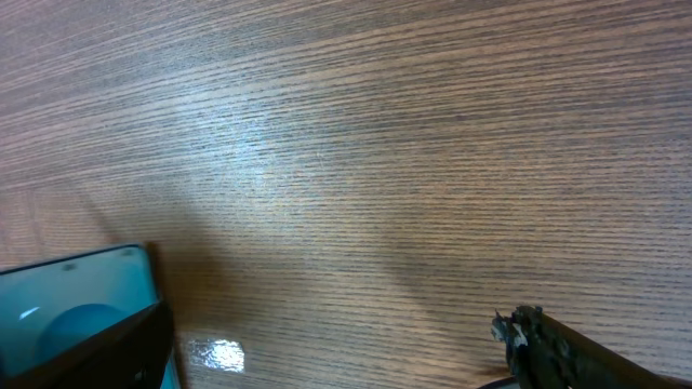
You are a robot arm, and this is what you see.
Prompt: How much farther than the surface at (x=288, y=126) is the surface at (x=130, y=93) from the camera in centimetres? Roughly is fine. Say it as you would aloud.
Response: Three centimetres.

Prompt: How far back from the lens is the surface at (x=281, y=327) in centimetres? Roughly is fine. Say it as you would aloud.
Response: Seventeen centimetres.

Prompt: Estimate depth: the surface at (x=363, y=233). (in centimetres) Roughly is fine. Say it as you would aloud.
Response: Fifteen centimetres.

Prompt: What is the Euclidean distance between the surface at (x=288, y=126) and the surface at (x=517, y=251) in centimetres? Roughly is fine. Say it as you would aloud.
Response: Eleven centimetres.

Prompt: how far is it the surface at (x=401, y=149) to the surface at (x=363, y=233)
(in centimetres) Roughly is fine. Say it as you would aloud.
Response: Four centimetres.

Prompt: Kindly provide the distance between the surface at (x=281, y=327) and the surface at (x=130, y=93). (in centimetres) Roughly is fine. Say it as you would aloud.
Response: Fifteen centimetres.

